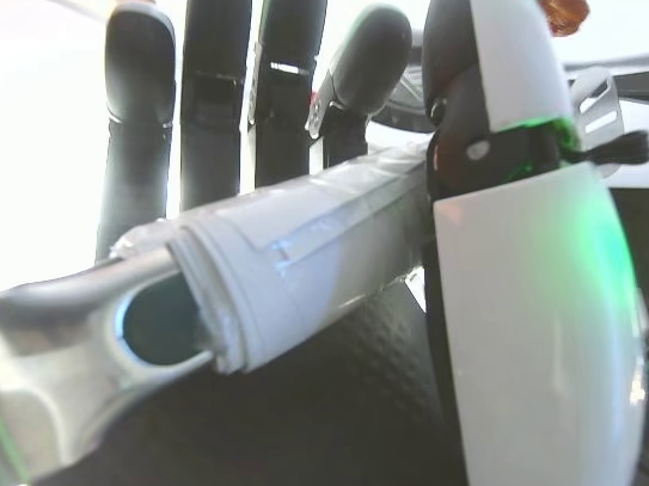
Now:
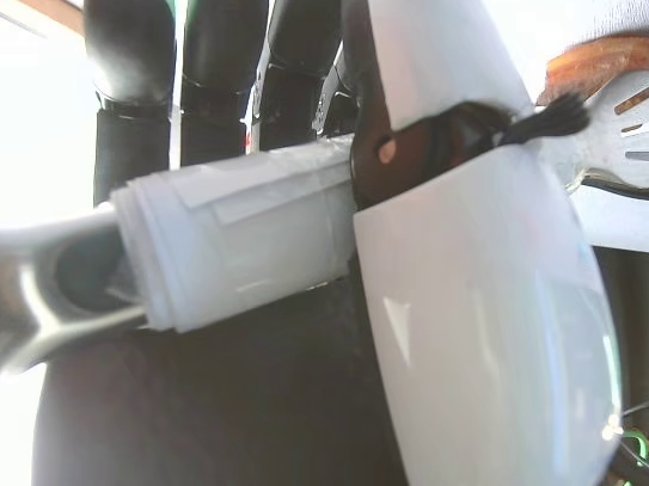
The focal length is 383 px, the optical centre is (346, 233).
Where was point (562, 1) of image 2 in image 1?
out of view
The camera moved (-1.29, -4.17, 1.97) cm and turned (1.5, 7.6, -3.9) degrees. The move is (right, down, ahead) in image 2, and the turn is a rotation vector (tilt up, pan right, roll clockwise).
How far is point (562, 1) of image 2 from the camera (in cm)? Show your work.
Match in image 1: out of view, so can't triangulate
Estimated depth ~ 13.5 cm
